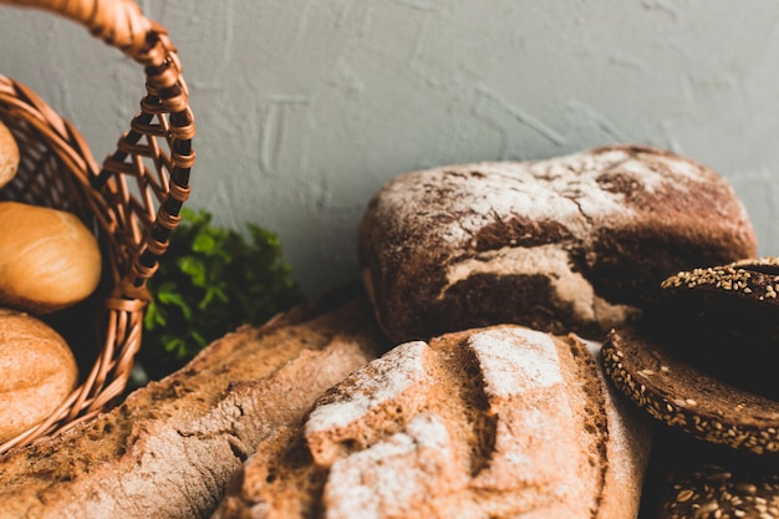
Q1. Which is closer to the camera if you compare the fresh herb sprig at column 212, row 289 and the bread loaf at column 456, row 438?
A1. The bread loaf, I think.

Q2. what's the real distance the fresh herb sprig at column 212, row 289 to the bread loaf at column 456, row 438
A2. Around 171 mm, point to point.

